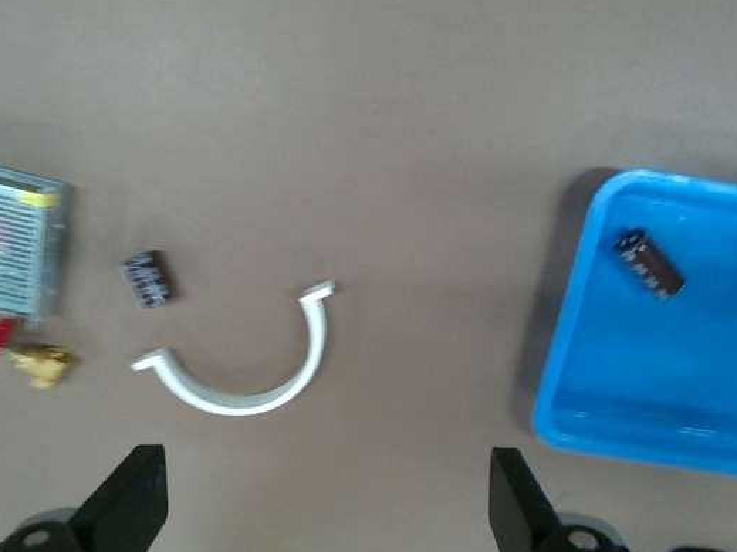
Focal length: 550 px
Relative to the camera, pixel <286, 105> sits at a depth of 47cm.
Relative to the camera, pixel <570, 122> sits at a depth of 47cm.
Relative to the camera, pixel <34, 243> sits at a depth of 46cm.
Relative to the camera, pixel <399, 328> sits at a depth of 52cm.
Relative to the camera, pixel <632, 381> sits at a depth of 53cm.
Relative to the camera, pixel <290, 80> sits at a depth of 46cm.
